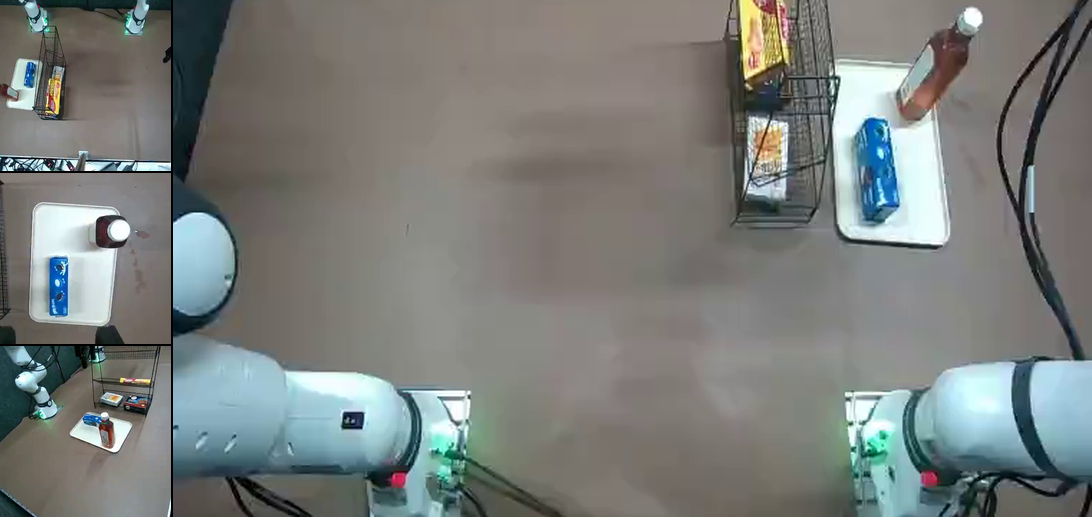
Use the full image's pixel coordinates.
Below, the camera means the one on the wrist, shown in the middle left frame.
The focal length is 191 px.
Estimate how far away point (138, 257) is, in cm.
60.0
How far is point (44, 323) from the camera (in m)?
0.64
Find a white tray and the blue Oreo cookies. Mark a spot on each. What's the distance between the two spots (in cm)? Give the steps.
White tray: pixel (72, 229), depth ≈ 58.7 cm
Blue Oreo cookies: pixel (58, 286), depth ≈ 55.2 cm
Offset across the image ≈ 17.7 cm
Depth offset = 58.7 - 55.2 = 3.5 cm
Straight-line distance = sqrt(offset across the image^2 + depth offset^2) = sqrt(17.7^2 + 3.5^2) = 18.0 cm
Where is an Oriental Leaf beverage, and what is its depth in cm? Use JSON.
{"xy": [112, 231], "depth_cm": 34.8}
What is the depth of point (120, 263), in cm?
60.3
